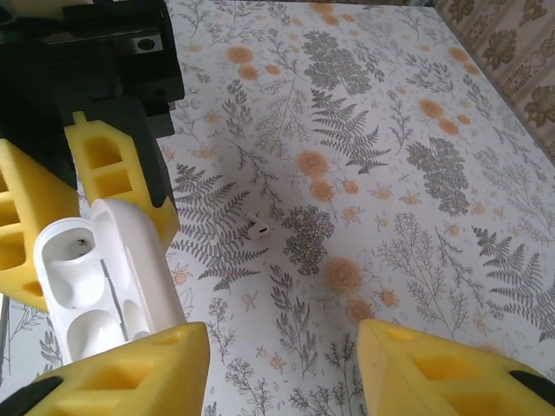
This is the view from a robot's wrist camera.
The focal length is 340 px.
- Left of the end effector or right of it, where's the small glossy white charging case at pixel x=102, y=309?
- left
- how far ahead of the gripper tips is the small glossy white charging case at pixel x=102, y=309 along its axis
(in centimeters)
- 1.3 cm
